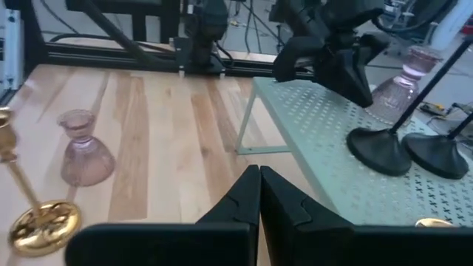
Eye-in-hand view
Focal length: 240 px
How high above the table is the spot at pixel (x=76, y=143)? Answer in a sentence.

Relative to the table, the height of the spot at pixel (x=76, y=143) is 5.7 centimetres.

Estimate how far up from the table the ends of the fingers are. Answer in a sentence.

The tool tip's height over the table is 22.3 centimetres.

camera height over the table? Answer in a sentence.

The lens's height over the table is 30.3 centimetres.

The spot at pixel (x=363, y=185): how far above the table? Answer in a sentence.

Measured up from the table, the spot at pixel (x=363, y=185) is at 15.4 centimetres.

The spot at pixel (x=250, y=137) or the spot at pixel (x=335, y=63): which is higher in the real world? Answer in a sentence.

The one that's higher is the spot at pixel (x=335, y=63).

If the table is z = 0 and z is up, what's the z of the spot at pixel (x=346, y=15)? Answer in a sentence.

The spot at pixel (x=346, y=15) is 25.7 centimetres above the table.

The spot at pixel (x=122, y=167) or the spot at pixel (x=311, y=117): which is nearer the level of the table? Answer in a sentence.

The one that's lower is the spot at pixel (x=122, y=167).

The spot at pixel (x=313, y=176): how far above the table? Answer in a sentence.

Measured up from the table, the spot at pixel (x=313, y=176) is at 15.3 centimetres.

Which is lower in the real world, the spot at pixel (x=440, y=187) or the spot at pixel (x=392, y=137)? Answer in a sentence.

The one that's lower is the spot at pixel (x=440, y=187).

